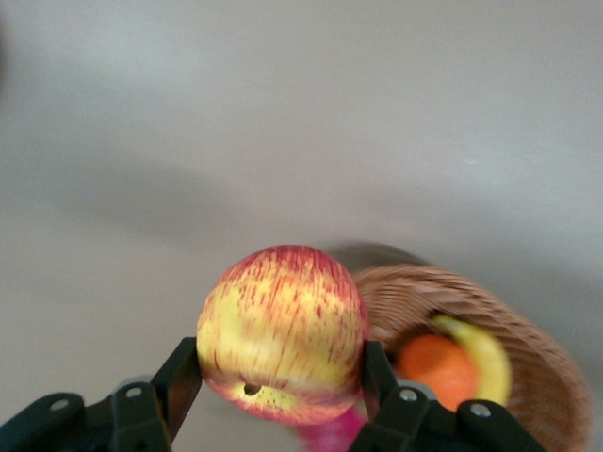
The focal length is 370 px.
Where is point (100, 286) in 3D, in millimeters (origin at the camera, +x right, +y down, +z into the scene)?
(-227, 63, 403)

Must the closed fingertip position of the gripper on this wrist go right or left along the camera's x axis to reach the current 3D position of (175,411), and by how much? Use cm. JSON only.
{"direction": "left", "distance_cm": 3.4}

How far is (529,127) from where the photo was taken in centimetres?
35.2

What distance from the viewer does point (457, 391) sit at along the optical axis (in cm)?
33.4

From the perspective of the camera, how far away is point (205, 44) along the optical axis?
1.107ft

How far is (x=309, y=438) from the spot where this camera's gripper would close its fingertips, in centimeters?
21.6

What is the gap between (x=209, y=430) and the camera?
451 mm

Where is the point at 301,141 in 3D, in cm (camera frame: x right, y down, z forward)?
(-0.3, -8.7, 36.0)

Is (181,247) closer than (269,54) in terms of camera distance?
No

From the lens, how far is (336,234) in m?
0.38

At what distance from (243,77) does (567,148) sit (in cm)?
32.4

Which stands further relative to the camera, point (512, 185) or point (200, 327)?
point (512, 185)

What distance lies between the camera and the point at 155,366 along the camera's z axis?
42.9cm

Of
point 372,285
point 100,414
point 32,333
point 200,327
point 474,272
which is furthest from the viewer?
point 32,333

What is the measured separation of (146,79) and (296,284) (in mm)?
309

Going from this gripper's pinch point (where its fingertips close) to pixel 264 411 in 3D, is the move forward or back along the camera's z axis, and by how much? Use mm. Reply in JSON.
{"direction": "back", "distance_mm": 26}

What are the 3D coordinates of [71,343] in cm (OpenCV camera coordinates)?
(-27.2, 13.2, 42.2)

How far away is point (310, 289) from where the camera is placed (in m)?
0.13

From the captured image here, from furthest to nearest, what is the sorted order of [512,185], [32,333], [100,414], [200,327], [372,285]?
[32,333] → [512,185] → [372,285] → [200,327] → [100,414]

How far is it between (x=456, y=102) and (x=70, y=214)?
40.8cm

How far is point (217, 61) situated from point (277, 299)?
292mm

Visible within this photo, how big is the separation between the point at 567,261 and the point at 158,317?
45.2 cm

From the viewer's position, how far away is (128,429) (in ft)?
0.29

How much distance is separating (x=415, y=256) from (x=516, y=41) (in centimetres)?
22.3

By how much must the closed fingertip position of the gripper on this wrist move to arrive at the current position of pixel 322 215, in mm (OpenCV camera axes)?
(29, -78, 214)

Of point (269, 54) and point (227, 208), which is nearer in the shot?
point (269, 54)

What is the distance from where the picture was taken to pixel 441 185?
1.209 feet
